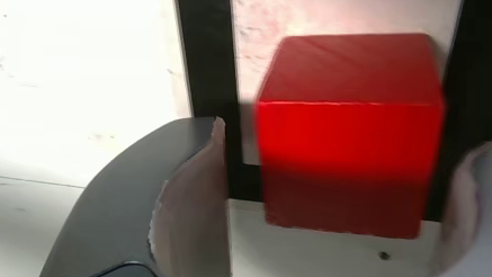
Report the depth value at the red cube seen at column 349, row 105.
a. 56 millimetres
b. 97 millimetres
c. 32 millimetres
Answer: b
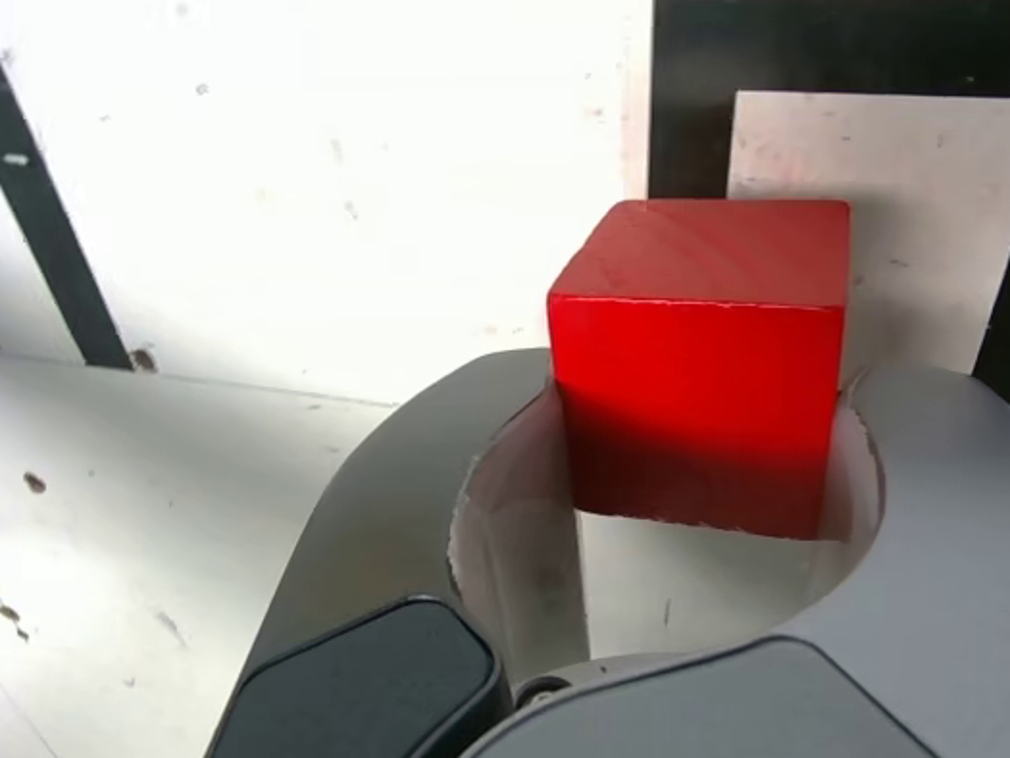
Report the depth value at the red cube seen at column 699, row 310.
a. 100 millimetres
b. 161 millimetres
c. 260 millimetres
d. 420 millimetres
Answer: a
